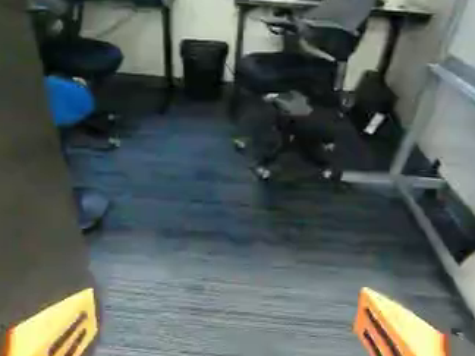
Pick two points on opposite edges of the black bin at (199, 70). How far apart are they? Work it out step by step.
Physical size ~ 31.2 cm
Opposite edges: (183, 70), (223, 70)
Size in pixels = 223 - 183 = 40 px
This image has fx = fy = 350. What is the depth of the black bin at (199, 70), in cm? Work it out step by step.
Distance from the camera = focal length * physical size / size in pixels = 350 * 31.2 / 40 = 273.0 cm
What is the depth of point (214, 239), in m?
1.55
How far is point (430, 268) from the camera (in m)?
1.48
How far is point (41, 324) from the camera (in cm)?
14.4
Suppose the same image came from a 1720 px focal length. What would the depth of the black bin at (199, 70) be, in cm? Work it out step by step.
Distance from the camera = focal length * physical size / size in pixels = 1720 * 31.2 / 40 = 1341.6 cm
